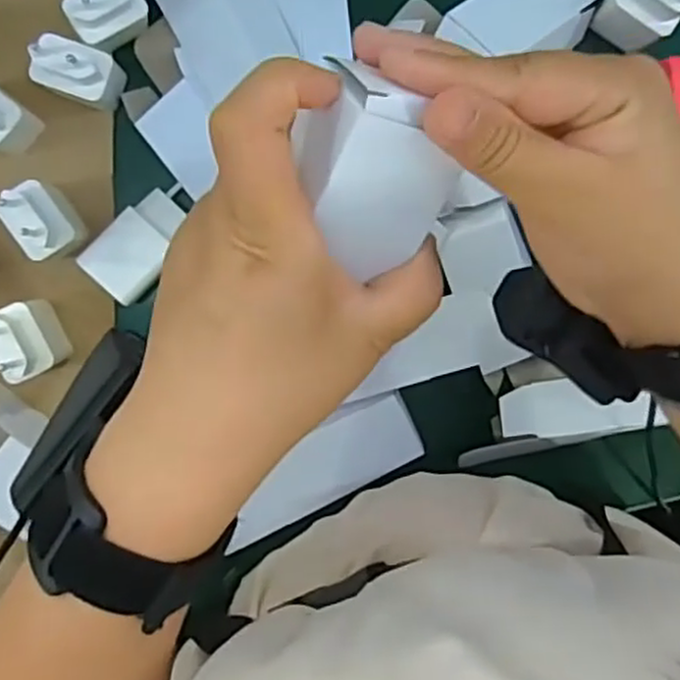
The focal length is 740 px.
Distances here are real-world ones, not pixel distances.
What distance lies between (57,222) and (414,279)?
0.237 meters

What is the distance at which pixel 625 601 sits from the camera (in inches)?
9.62

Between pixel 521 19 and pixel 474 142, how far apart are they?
24.3cm

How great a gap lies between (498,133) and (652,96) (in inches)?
1.80

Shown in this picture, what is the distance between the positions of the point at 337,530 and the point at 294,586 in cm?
3.4

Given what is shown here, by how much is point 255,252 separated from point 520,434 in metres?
0.279

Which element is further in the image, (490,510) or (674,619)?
(490,510)

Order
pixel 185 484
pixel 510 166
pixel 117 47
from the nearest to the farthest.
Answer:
pixel 510 166 → pixel 185 484 → pixel 117 47

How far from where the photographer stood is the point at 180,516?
22.7 cm

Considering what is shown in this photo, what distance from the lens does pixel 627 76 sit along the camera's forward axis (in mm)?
196

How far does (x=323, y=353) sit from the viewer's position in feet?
0.712

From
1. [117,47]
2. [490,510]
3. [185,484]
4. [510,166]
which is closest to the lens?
[510,166]

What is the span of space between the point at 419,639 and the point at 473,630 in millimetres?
18

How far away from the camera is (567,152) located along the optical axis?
0.199m

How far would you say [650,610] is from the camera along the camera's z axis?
233mm

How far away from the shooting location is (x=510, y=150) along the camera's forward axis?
198 mm

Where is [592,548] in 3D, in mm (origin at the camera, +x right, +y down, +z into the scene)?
(124, 99, 370)

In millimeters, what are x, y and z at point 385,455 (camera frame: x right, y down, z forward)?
(27, 64, 435)

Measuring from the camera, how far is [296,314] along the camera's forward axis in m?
0.209

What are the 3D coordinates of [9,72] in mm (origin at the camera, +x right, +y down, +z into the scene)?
(-195, -159, 428)

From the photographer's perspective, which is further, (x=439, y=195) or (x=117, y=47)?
(x=117, y=47)

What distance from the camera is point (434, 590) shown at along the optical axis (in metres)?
0.273
